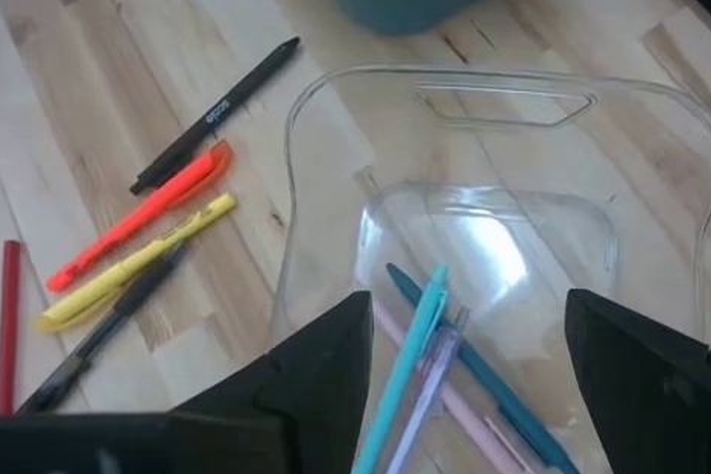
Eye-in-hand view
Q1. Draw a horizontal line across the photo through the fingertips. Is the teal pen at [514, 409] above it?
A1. Nope.

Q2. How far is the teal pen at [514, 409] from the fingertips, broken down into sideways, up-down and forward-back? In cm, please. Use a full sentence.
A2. The end effector reaches the teal pen at [514, 409] with its fingertips after moving 3.7 cm right, 12.4 cm down and 10.9 cm forward.

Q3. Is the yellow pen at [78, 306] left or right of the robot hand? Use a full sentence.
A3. With respect to the fingers, the yellow pen at [78, 306] is located on the left.

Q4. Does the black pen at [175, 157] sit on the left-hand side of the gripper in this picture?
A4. yep

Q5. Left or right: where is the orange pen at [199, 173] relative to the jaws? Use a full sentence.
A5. To line up with the orange pen at [199, 173], the gripper must shift left.

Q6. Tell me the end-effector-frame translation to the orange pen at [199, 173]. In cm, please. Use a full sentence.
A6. In the tool frame, the offset from the fingertips to the orange pen at [199, 173] is 14.9 cm left, 2.3 cm down and 20.1 cm forward.

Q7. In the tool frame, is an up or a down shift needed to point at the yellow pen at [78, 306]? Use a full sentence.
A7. For pointing at the yellow pen at [78, 306], the required vertical shift in the gripper's frame is down.

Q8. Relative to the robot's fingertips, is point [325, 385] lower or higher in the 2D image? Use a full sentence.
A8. Point [325, 385] is lower in the 2D image.

